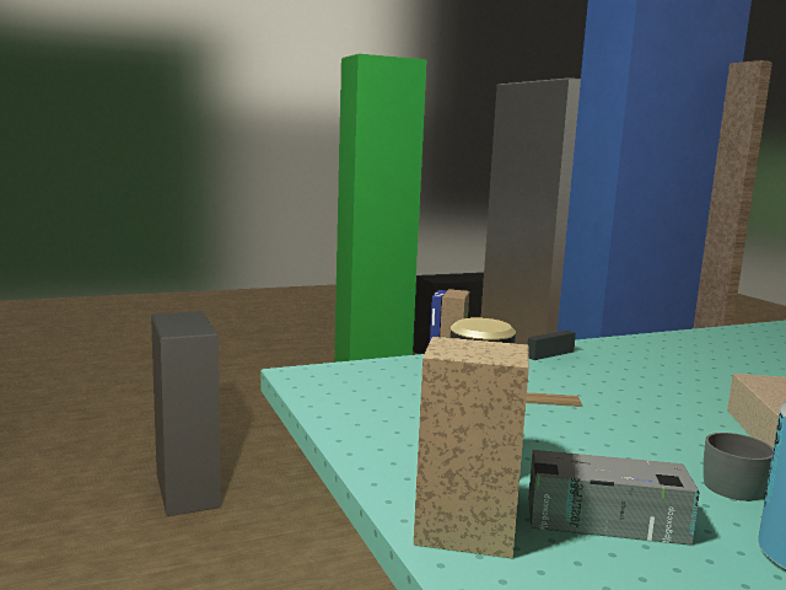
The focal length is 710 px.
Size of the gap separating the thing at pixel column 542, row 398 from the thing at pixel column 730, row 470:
17.0 centimetres
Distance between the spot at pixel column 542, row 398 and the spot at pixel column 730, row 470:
23.7 centimetres
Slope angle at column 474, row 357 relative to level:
2°
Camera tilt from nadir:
77°
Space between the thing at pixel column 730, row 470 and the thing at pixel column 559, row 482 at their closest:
5.7 centimetres
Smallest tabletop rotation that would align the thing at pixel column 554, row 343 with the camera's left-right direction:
35°
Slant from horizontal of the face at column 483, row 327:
1°
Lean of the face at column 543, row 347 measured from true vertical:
0°
